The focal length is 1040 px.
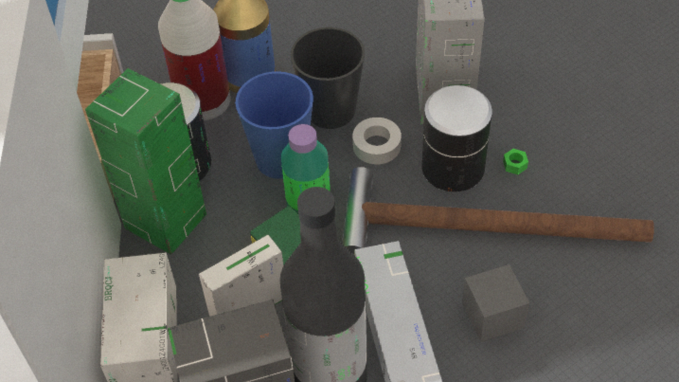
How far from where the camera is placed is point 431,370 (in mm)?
1028

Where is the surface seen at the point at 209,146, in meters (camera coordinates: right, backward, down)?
(-0.159, -1.267, -0.054)

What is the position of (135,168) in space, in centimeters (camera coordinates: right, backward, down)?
(-20.8, -106.1, -2.3)

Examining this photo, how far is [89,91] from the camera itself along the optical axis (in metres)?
1.312

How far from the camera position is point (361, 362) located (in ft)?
3.315

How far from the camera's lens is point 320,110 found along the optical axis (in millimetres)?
1246

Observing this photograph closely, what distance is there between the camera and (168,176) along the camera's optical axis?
3.579ft

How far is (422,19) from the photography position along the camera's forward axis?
3.882 feet

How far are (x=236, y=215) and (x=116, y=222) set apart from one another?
0.448 ft

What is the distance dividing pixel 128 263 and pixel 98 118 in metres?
0.160

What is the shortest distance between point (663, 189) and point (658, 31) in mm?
262

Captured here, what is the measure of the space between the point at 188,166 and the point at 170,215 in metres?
0.059

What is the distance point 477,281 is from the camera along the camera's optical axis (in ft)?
3.540

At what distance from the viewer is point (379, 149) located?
1.231 metres
